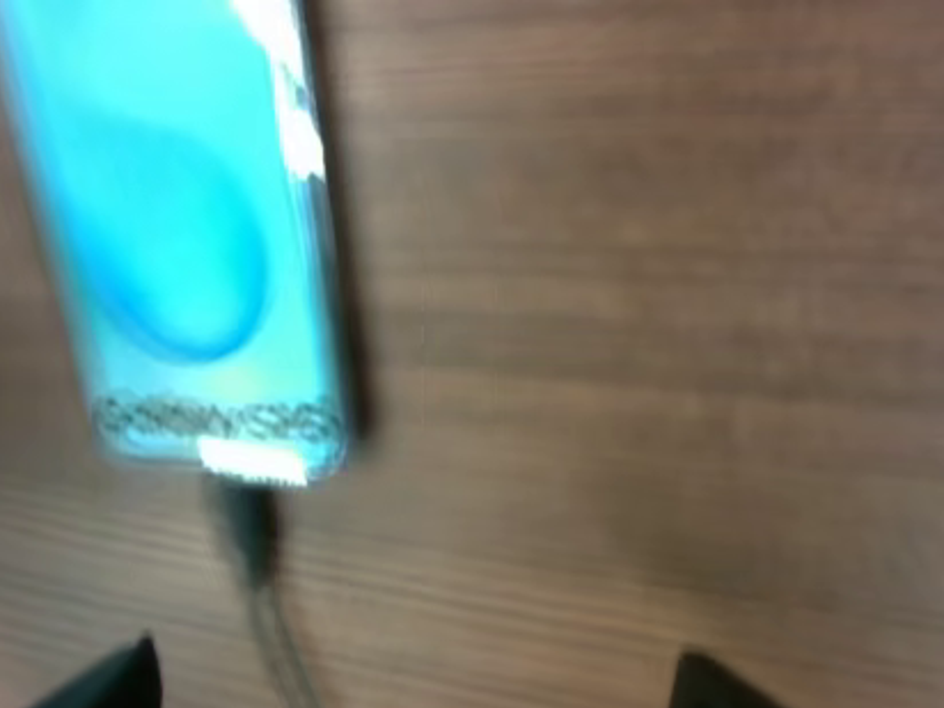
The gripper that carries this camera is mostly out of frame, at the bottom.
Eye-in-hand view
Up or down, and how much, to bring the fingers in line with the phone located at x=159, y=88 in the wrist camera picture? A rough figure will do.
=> 3 in up
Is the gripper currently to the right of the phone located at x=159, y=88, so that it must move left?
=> yes
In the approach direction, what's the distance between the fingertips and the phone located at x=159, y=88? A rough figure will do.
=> 3 in
